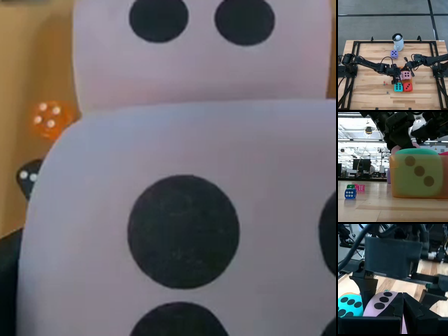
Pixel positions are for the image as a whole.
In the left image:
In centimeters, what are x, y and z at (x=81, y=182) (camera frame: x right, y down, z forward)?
(-1.3, 0.2, 7.6)

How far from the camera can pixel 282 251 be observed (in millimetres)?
72

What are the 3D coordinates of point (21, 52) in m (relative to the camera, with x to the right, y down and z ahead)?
(-0.067, -0.054, 0.228)

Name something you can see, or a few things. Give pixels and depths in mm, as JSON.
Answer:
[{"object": "pink die", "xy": [259, 269], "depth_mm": 72}]

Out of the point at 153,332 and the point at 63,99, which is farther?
the point at 63,99

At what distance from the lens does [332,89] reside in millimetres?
214

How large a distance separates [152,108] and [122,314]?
32 mm

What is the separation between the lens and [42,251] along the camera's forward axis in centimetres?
7.7

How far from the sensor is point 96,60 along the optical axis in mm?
140

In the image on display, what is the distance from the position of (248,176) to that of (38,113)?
6.36 inches

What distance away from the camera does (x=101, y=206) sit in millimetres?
75

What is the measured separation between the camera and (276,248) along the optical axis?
72 millimetres

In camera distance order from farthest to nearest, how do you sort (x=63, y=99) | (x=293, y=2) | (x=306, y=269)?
(x=63, y=99) → (x=293, y=2) → (x=306, y=269)

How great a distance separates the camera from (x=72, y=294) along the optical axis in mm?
75

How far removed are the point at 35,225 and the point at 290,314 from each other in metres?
0.041

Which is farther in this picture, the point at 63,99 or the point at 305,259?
the point at 63,99

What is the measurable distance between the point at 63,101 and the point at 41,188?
0.485 feet

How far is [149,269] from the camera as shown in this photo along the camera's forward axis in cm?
7.3
